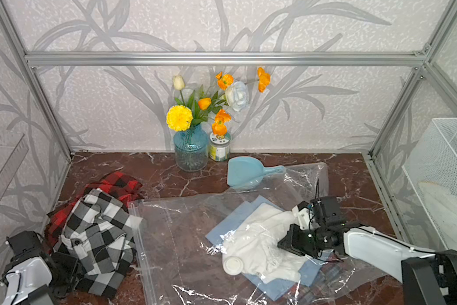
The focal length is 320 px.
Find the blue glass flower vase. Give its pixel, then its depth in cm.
(191, 156), 110.9 cm
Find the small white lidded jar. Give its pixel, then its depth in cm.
(219, 151), 117.5 cm
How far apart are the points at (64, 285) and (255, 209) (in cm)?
57.7
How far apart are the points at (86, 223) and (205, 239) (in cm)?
35.2
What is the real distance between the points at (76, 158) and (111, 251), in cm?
49.0
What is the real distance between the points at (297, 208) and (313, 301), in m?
0.251
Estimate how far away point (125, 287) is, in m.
0.907
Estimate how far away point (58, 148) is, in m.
1.213
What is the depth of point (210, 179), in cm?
115.9
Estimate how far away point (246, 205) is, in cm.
104.4
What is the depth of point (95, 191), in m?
0.938
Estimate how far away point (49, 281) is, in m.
0.610
